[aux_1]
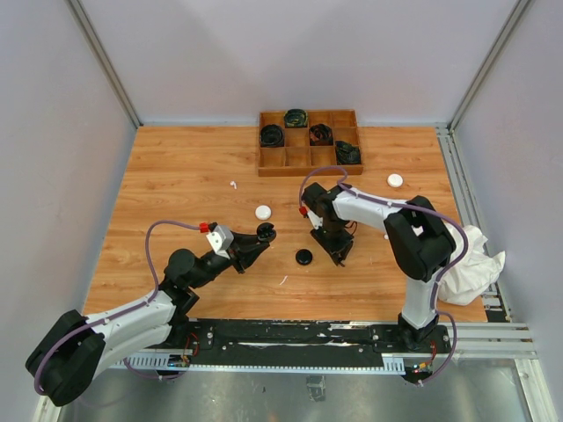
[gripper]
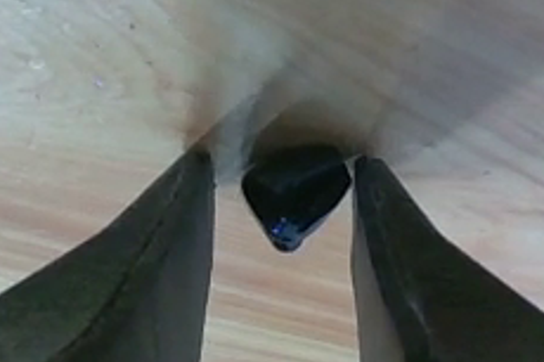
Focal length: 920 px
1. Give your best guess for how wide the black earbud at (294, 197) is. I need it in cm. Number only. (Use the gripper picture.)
1.7
